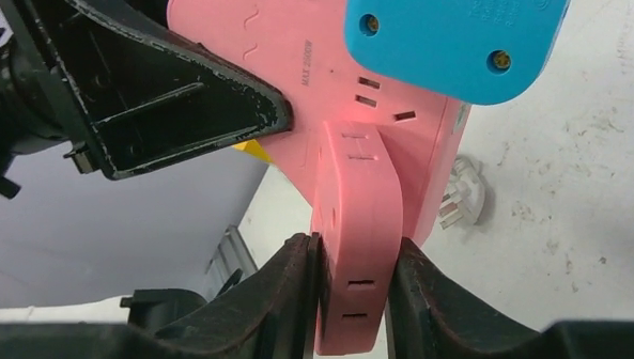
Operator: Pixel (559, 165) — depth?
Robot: 290 mm
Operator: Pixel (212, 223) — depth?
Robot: 761 mm
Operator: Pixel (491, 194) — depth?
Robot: 331 mm
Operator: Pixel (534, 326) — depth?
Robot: 264 mm
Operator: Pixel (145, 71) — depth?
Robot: 188 mm
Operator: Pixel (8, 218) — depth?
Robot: 659 mm
